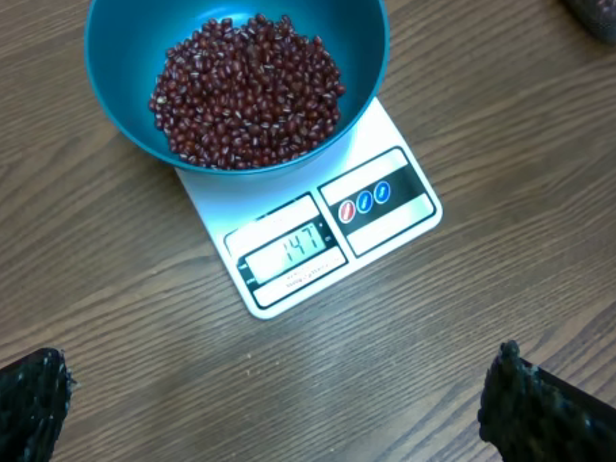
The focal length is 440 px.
what move, relative to the hand itself, reaches the bowl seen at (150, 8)
In centimeters, please. Roughly is fine. Return JSON. Positive means left and down and forward.

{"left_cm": 8, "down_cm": -7, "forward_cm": 24}

quick check: the display seen at (298, 245) left or right of the tool tip
Return JSON.

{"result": "right"}

How far to go forward till I'm level with the display seen at (298, 245) in centimeters? Roughly is fine. Return JSON.

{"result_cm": 19}

